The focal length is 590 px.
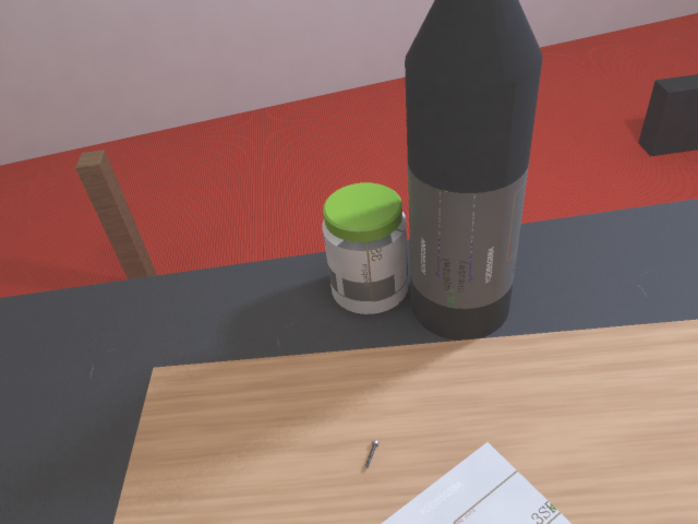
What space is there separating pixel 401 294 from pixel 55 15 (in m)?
2.26

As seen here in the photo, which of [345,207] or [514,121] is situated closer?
[514,121]

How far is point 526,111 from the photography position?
0.38 metres

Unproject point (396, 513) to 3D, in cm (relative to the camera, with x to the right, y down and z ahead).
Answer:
(3.1, 16.5, 39.1)

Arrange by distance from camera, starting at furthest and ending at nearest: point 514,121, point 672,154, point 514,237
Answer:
point 672,154, point 514,237, point 514,121

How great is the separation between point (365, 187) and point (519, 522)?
28.4cm

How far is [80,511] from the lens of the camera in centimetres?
42.6

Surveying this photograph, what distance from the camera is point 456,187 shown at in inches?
15.97

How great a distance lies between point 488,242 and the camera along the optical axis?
0.44m

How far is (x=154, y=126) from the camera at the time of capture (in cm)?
261.3

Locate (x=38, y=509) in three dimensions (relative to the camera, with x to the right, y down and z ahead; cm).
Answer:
(-22.5, 17.9, 43.1)

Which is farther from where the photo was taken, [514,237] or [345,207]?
[345,207]

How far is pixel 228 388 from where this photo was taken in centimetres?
49.4

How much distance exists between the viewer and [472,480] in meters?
0.40

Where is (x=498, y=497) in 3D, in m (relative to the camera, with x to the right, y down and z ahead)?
(0.099, 0.155, 0.393)

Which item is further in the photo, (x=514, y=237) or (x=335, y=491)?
(x=514, y=237)

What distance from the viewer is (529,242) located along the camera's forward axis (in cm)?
59.5

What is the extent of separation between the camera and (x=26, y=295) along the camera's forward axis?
1.983ft

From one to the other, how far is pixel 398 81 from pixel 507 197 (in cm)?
249.6

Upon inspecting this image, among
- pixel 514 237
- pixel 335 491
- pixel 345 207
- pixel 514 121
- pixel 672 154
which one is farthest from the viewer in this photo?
pixel 672 154

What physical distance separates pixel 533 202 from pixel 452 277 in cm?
166.1

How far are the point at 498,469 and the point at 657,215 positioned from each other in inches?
13.74

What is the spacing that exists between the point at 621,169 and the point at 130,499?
2083mm
